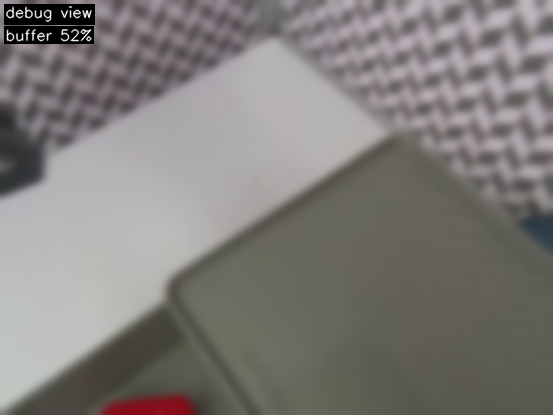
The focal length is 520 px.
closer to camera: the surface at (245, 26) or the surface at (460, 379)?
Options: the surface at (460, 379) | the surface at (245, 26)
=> the surface at (460, 379)
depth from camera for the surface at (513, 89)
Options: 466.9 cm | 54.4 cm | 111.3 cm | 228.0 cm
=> 54.4 cm
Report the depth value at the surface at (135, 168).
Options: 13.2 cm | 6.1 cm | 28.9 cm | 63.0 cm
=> 63.0 cm
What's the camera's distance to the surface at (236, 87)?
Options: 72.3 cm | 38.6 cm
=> 72.3 cm
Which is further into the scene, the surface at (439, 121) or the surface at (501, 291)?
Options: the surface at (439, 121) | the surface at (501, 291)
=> the surface at (439, 121)
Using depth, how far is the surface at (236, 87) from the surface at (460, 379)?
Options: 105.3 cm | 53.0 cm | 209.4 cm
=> 53.0 cm
